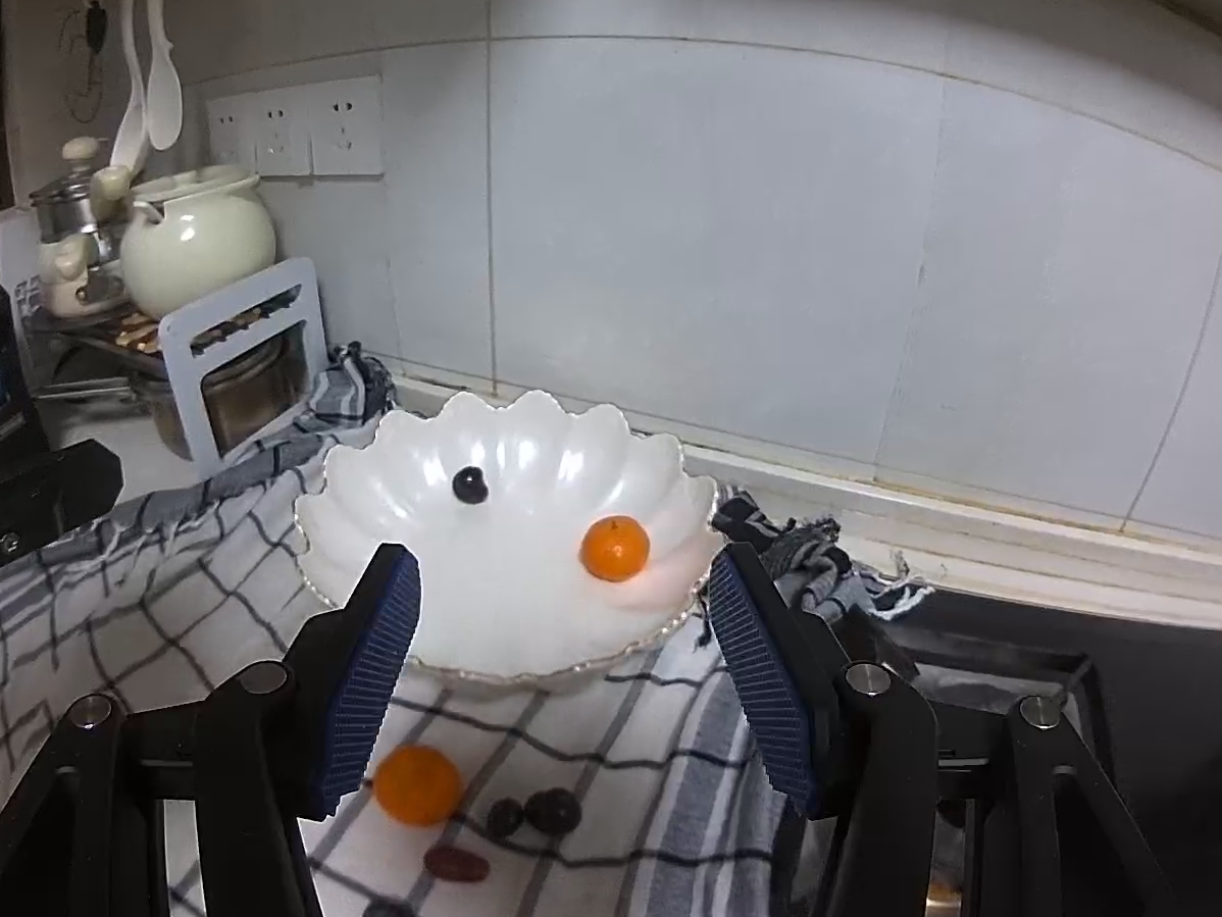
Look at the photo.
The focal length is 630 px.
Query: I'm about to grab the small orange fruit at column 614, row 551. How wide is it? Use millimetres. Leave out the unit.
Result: 47
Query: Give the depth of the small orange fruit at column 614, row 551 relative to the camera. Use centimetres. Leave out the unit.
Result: 41.0
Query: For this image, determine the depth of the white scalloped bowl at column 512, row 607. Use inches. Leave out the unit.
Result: 15.8
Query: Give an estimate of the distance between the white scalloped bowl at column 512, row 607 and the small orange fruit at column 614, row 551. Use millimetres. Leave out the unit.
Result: 78
